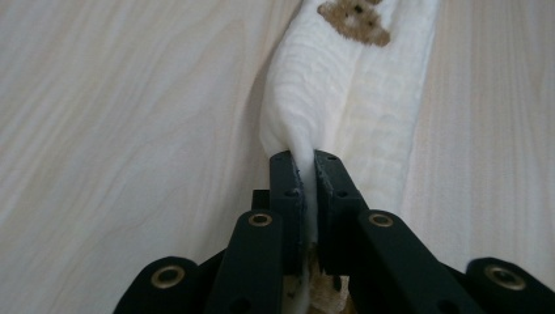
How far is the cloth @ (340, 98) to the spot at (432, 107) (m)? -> 0.059 meters
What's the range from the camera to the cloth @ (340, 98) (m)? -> 0.123 meters
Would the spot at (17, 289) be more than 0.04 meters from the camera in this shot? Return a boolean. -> true
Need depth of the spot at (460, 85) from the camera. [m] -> 0.155 meters
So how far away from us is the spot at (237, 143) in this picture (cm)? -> 12.7 centimeters
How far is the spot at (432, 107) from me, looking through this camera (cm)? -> 14.7 centimeters
